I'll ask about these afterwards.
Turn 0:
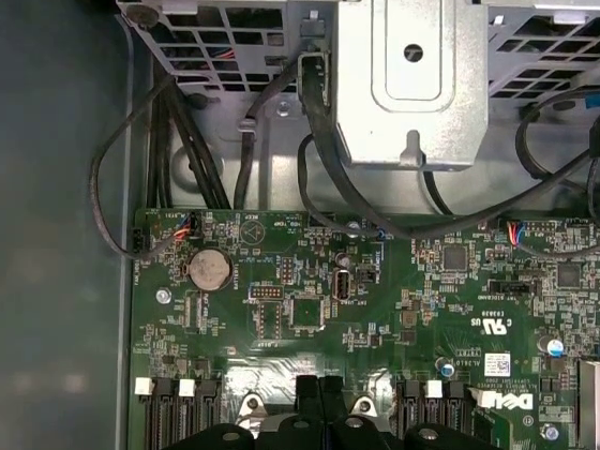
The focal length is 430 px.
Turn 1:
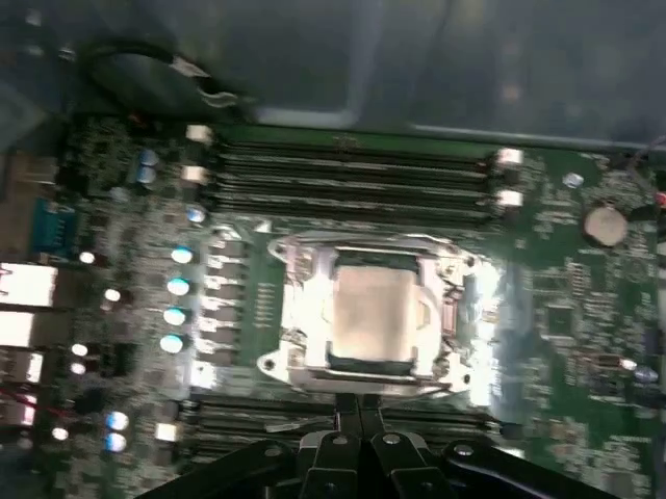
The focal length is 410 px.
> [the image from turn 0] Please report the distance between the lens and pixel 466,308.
21.3 centimetres
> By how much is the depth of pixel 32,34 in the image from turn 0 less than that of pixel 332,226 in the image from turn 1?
7.0 centimetres
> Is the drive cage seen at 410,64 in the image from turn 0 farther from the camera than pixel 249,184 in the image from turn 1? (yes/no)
No
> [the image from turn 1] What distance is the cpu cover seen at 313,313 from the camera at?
19.3 centimetres
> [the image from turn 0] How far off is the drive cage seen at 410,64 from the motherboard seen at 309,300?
12.2 centimetres
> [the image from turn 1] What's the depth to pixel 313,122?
21.0 centimetres
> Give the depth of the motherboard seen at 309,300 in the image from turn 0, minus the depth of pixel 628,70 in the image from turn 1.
6.4 centimetres
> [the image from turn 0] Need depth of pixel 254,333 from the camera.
21.2 centimetres
